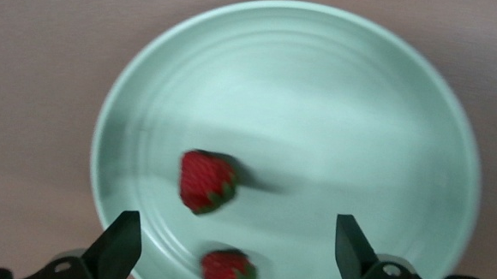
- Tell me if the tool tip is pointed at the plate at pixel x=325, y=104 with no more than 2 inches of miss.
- no
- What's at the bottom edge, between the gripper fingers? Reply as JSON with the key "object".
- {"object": "strawberry"}
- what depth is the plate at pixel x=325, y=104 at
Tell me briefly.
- Its depth is about 7.1 inches.
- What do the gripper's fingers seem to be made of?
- Black plastic
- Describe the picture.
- Strawberries sit on a pale mint-green plate on a brownish surface, with two black gripper fingers at the bottom of the view.
